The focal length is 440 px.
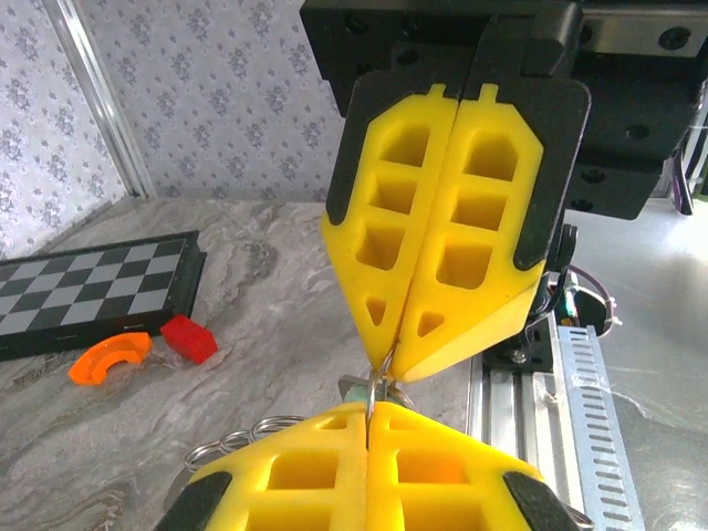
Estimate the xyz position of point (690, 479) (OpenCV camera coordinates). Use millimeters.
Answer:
(261, 168, 338)

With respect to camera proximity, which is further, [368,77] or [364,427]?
[368,77]

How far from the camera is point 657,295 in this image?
0.505m

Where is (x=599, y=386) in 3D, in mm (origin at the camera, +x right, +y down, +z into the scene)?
(231, 116, 415)

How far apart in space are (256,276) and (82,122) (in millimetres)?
525

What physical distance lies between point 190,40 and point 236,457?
848mm

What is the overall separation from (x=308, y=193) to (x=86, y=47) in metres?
0.482

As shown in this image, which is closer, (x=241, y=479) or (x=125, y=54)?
(x=241, y=479)

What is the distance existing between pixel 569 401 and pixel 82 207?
2.900 ft

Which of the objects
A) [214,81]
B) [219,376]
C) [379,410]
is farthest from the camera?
[214,81]

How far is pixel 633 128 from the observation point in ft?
0.378

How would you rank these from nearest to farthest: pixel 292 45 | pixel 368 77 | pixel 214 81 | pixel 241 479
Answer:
pixel 241 479
pixel 368 77
pixel 292 45
pixel 214 81

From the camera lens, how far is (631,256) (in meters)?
0.570

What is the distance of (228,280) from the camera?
0.615 meters

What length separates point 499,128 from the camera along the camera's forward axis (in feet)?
0.302

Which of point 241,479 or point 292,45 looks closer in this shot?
point 241,479

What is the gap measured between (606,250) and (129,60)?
870mm

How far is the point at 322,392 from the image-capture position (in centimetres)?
44.1

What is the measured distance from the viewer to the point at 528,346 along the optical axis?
450mm

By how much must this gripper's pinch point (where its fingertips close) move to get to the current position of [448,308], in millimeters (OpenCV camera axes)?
(17, -26, -2)

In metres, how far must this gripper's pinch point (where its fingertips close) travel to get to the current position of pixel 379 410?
0.011

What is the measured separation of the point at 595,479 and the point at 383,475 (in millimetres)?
366

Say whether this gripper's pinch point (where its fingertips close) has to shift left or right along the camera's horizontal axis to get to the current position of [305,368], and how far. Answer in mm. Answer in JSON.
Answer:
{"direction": "left", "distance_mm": 59}

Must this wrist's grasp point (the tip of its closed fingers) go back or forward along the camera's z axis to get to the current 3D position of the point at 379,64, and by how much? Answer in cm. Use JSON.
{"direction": "forward", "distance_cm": 2.6}

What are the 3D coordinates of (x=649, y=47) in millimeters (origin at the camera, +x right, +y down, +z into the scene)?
(68, -51, 100)

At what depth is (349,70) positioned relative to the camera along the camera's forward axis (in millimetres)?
125

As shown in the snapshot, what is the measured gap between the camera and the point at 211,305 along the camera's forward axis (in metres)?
0.571
